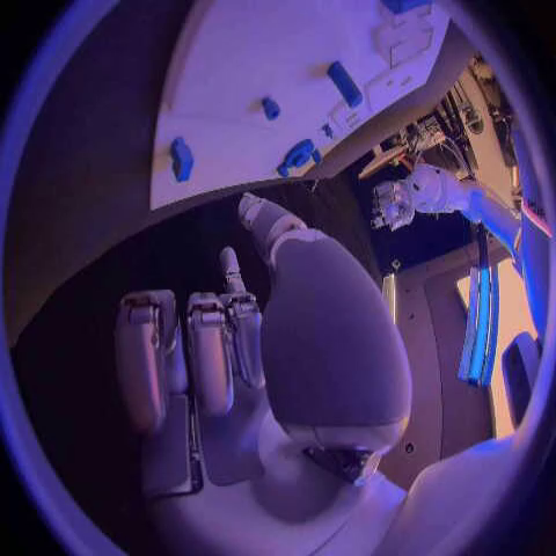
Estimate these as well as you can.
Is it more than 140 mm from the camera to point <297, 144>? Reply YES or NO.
YES
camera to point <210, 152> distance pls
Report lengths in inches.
Depth: 5.3 in.
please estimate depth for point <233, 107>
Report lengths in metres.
Approximately 0.093 m.
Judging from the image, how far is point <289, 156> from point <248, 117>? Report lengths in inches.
Best guess: 5.8 in.
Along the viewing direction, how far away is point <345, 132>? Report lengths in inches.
About 10.4 in.
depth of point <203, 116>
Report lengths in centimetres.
Somewhere near 8.8 cm.
